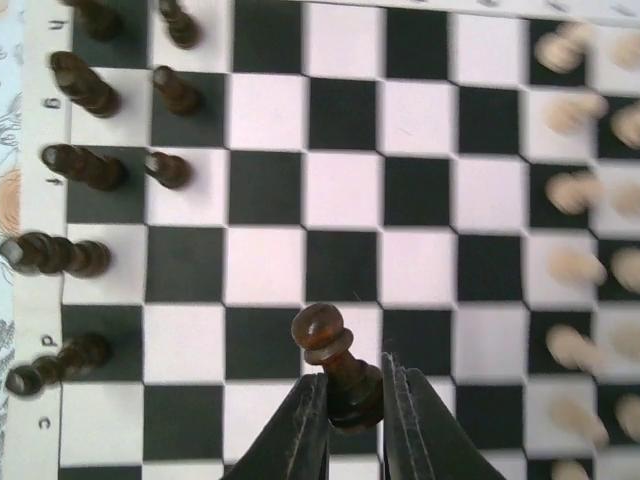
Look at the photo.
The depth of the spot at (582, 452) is 20.5 cm.
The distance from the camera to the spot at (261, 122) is 21.1 cm.
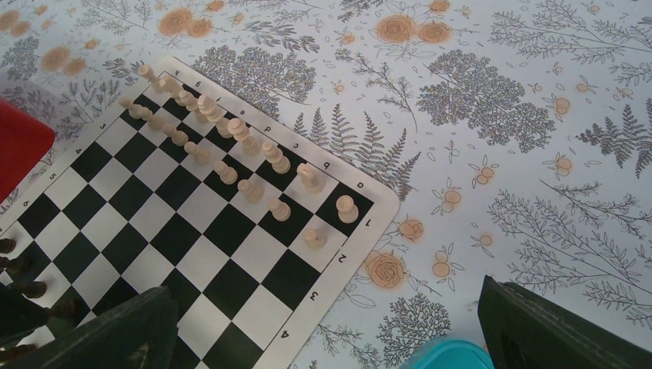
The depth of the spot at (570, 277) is 24.0 cm.
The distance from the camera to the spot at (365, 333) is 25.0 cm.
